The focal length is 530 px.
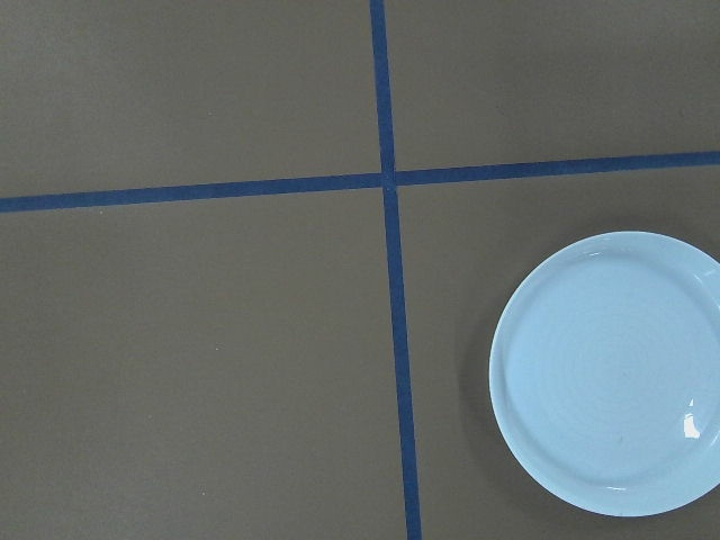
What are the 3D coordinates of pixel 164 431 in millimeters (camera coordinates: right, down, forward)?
(-134, 104, 365)

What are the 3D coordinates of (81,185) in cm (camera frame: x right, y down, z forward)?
(-19.3, -6.6, 36.8)

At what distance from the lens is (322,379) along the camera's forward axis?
367 millimetres

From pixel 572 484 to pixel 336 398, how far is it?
17.0cm

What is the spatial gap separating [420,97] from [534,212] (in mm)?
113

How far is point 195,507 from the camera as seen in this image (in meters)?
0.364

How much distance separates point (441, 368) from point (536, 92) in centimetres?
20.4

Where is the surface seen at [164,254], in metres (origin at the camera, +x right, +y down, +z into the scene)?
(-0.135, -0.018, 0.367)

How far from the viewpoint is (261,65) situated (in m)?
0.370

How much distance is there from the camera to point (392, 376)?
36.7 cm

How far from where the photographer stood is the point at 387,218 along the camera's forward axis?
0.369 meters

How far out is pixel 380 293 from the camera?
14.48 inches

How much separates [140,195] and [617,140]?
33.5cm

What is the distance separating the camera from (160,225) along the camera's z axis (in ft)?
1.206

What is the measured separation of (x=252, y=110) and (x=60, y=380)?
23.0 cm

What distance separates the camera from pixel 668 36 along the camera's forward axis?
0.371m

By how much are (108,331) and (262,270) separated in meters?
0.115

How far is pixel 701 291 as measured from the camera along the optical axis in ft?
1.188
